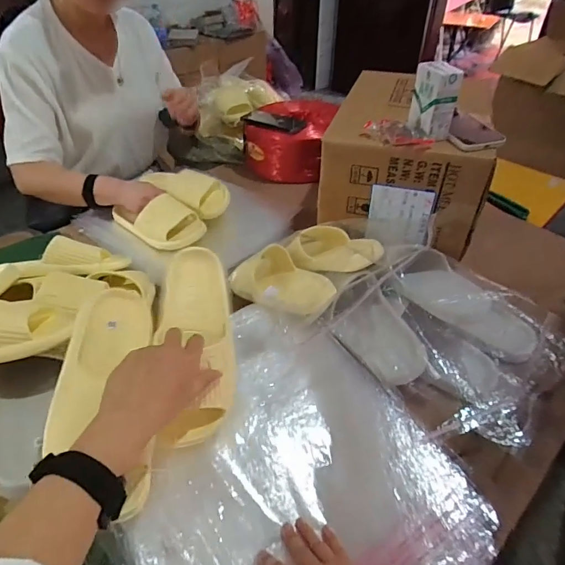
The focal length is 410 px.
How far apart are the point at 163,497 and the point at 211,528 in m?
0.060

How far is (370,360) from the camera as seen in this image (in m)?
0.568

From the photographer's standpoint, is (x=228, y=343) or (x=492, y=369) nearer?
(x=228, y=343)

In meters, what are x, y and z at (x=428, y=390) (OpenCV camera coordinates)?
(0.212, 0.157, 0.603)

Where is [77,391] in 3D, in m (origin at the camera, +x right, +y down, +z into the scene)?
(-0.209, 0.111, 0.423)

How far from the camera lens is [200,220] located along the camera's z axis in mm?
835

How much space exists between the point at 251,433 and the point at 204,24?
2185 mm

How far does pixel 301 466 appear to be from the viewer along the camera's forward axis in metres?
0.512

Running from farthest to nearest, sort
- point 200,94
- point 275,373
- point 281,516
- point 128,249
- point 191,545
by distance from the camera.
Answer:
1. point 200,94
2. point 128,249
3. point 275,373
4. point 281,516
5. point 191,545

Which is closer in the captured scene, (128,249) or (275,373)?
(275,373)

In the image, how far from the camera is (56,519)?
307mm

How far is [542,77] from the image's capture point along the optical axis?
1814mm

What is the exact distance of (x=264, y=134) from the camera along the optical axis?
100.5cm

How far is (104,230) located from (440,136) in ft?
2.165

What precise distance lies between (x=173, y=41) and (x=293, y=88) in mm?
859

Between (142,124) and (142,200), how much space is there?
0.283 meters

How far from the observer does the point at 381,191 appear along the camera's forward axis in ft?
2.358

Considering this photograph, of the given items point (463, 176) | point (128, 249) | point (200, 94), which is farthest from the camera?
point (200, 94)

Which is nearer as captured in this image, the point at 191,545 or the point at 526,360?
the point at 191,545

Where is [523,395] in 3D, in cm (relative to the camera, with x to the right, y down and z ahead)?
(34.0, 15.9, 58.5)

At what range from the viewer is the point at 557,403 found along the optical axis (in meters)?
0.574

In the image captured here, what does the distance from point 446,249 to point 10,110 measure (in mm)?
903

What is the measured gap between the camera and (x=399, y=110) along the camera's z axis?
0.728 meters
